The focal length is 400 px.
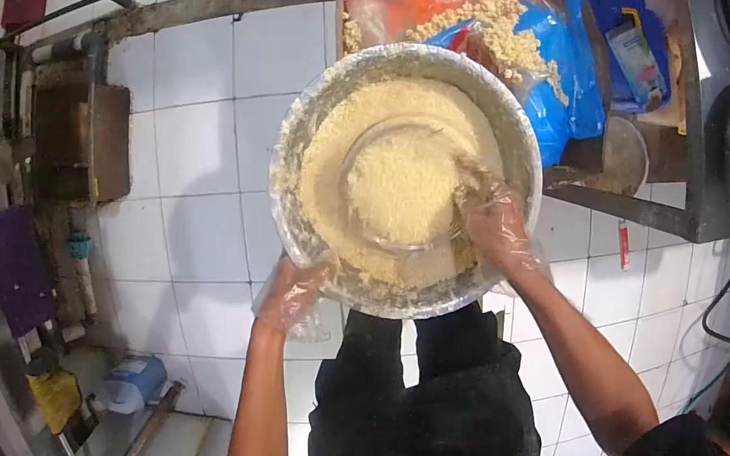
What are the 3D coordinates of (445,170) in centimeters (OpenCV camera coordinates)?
(9.7, -7.0, 47.5)

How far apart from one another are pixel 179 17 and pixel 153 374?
1280mm

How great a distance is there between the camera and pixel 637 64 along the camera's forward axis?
0.788 metres

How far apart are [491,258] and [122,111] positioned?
51.81 inches

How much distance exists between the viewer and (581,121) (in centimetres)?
61.8

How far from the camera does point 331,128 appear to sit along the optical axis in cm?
56.1

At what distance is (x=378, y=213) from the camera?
493 millimetres

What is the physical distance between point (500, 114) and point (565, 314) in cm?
28.2

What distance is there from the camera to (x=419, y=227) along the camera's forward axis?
0.499 metres

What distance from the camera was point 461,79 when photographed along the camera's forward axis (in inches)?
19.13

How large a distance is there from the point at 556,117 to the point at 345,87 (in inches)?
14.35

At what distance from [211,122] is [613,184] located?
4.071 ft

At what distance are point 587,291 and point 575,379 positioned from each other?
1.166 metres

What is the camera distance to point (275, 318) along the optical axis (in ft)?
1.516

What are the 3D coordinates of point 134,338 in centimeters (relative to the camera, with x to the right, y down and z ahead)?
(-86.8, 42.7, 129.7)

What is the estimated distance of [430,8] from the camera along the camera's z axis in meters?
0.578

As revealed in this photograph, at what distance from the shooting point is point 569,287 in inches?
53.90

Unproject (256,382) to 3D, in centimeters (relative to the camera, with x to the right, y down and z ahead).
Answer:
(-12.6, 18.1, 43.1)
